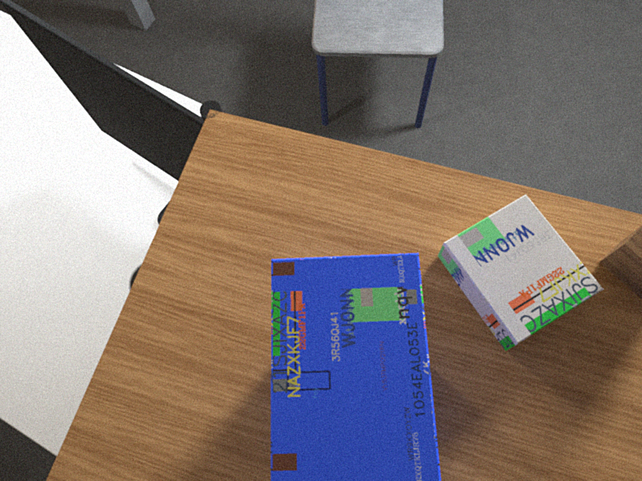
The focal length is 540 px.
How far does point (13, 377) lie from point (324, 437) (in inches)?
39.85

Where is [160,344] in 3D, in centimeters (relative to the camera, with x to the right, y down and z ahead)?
(-11.5, 7.5, 38.8)

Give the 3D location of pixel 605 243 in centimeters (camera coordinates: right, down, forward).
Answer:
(21.0, 0.2, 39.9)

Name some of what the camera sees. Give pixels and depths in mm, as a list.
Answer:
- box (517, 272): 364 mm

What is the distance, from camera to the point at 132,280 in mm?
959

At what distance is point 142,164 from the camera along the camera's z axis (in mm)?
1164

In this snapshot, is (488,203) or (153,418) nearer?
(153,418)

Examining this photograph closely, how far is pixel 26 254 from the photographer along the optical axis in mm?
1102

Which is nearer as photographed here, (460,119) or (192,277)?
(192,277)

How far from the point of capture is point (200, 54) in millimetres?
2386

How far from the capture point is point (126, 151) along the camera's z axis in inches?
46.34

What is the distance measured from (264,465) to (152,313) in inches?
5.31

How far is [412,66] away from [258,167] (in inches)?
80.49

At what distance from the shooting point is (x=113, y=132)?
1031 millimetres

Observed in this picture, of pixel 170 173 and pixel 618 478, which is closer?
pixel 618 478

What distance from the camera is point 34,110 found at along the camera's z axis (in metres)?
1.227

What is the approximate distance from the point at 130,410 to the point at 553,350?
0.295 metres

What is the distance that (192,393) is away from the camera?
374mm
